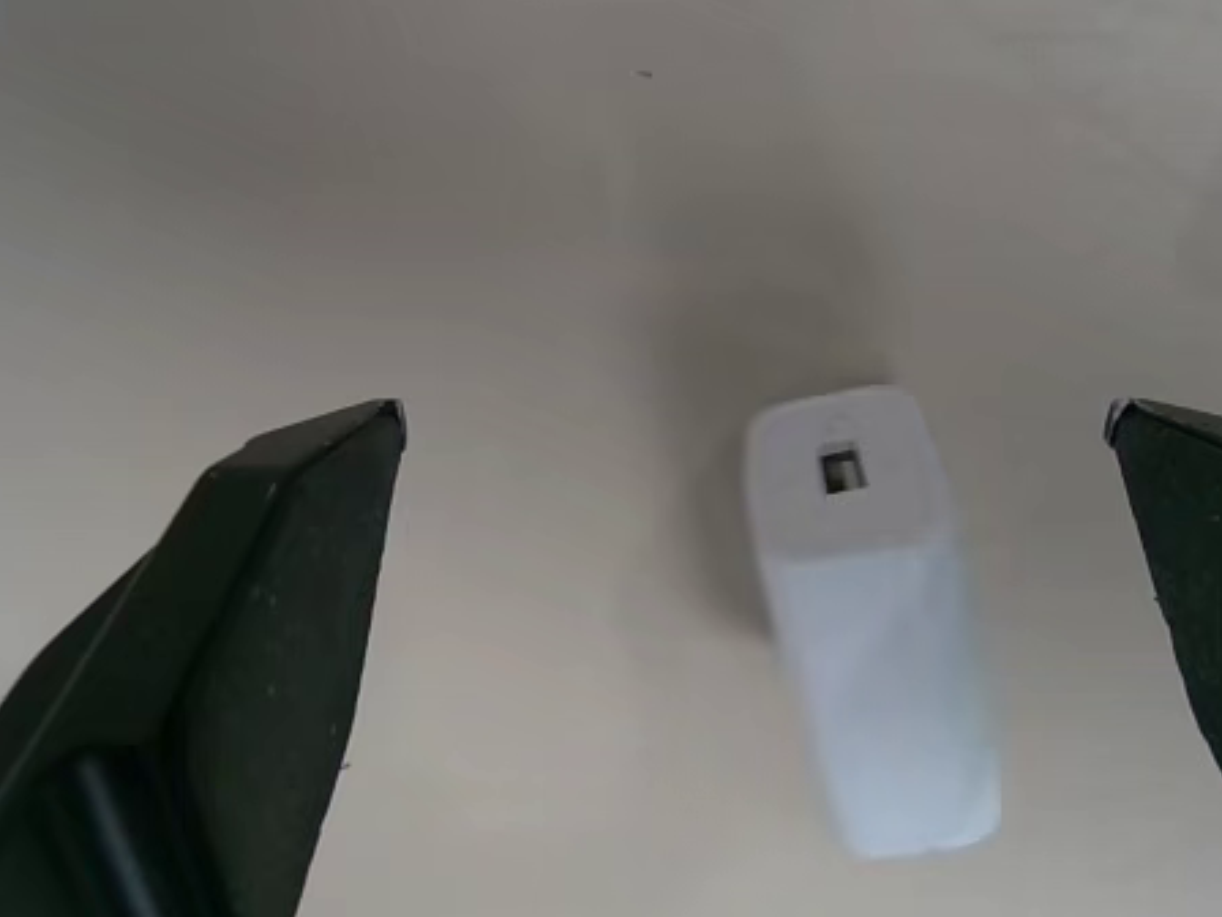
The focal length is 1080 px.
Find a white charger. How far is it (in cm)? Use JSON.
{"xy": [868, 612], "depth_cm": 11.9}
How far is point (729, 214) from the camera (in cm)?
13.1
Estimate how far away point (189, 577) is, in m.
0.07
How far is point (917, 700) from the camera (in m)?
0.12
